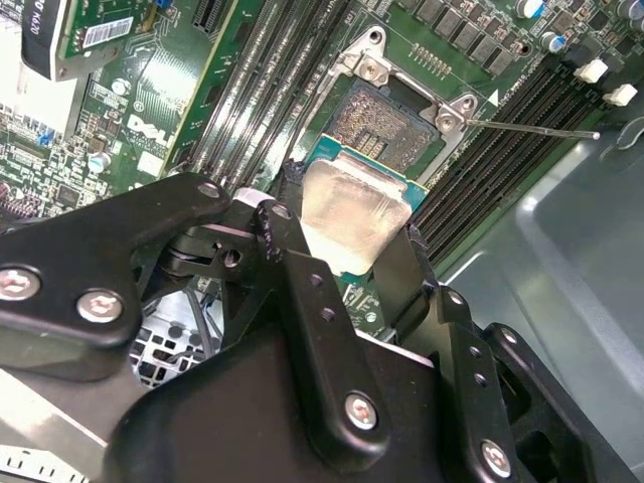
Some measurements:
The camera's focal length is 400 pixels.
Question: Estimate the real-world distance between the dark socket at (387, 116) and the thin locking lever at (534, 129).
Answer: roughly 75 millimeters

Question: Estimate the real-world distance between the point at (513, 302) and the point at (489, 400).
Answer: roughly 137 millimeters

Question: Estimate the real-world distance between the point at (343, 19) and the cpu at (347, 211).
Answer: roughly 90 millimeters

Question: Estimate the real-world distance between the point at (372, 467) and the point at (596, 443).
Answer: roughly 59 millimeters

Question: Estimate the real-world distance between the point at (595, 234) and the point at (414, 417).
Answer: roughly 155 millimeters

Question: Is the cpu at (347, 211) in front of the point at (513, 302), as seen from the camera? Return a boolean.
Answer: true

